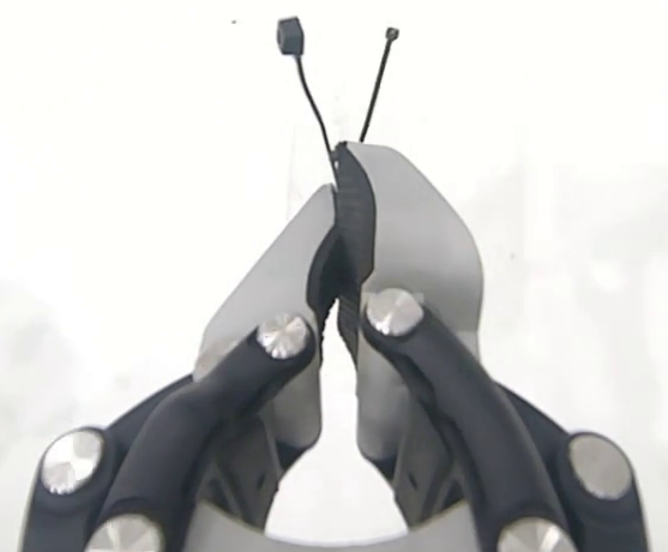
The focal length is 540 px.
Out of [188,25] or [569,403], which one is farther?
[188,25]

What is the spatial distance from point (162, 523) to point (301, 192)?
20.6cm

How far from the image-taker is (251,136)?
273 mm

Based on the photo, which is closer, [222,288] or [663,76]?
[663,76]

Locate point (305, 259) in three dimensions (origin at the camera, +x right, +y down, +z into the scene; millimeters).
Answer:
(-5, -4, 102)

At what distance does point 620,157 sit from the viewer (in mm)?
206

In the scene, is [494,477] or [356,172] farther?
[356,172]

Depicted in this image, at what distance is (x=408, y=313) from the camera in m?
0.085

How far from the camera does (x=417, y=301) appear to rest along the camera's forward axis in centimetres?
8.6

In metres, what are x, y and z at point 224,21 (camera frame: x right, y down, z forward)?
(-0.059, -0.140, 0.276)

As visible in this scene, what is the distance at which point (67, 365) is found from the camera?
0.316 m

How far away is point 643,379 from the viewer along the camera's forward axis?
0.674ft

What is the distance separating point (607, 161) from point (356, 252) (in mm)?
156

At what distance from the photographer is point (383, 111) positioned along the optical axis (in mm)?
246

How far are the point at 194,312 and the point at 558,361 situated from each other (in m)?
0.176

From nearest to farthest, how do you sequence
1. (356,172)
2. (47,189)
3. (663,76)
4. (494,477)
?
(494,477) < (356,172) < (663,76) < (47,189)

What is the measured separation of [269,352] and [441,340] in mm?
26

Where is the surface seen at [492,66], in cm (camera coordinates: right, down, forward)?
(7.2, -9.6, 22.6)

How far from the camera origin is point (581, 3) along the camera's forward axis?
0.211 metres

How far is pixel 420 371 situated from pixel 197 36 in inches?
10.43

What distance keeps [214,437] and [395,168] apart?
0.060 metres

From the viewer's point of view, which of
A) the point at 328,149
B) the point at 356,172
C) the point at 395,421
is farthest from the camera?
the point at 328,149

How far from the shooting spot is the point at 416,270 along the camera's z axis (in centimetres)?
9.5
